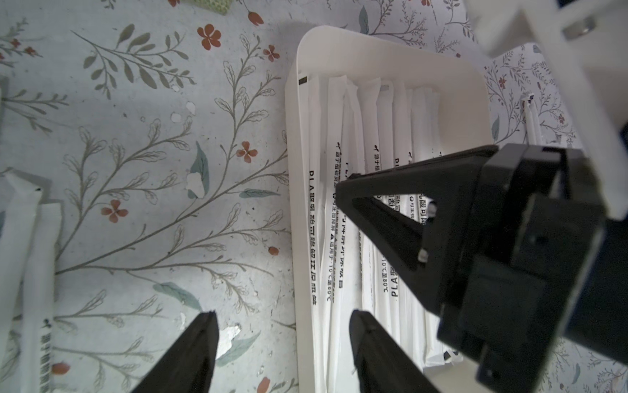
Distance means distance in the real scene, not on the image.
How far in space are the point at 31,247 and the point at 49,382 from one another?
0.212 feet

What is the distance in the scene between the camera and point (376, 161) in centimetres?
20.5

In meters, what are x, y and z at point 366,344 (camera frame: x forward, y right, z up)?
(0.083, 0.017, -0.045)

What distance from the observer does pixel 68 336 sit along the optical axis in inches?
4.55

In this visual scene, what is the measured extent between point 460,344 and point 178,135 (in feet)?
0.572

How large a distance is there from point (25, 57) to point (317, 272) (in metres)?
0.205

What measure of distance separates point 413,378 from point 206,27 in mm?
204

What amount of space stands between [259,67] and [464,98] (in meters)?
0.193

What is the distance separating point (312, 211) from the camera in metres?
0.177

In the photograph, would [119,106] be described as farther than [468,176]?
Yes

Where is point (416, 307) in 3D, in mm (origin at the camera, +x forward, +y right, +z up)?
(212, 83, -85)

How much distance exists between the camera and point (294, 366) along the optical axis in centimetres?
17.4

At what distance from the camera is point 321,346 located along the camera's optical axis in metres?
0.173

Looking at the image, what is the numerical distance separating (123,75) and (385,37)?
22.0 centimetres

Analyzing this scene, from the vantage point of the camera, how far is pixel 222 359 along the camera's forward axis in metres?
0.151

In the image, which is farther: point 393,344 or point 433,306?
point 433,306

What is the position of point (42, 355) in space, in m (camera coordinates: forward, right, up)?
(0.108, -0.133, -0.074)

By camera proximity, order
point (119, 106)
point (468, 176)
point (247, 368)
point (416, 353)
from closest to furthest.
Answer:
1. point (468, 176)
2. point (119, 106)
3. point (247, 368)
4. point (416, 353)

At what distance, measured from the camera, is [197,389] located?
78 mm

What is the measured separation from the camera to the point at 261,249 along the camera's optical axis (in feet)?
0.545

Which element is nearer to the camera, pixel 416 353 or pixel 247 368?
pixel 247 368

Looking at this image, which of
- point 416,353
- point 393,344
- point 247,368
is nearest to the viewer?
point 393,344

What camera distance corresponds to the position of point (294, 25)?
0.188 meters
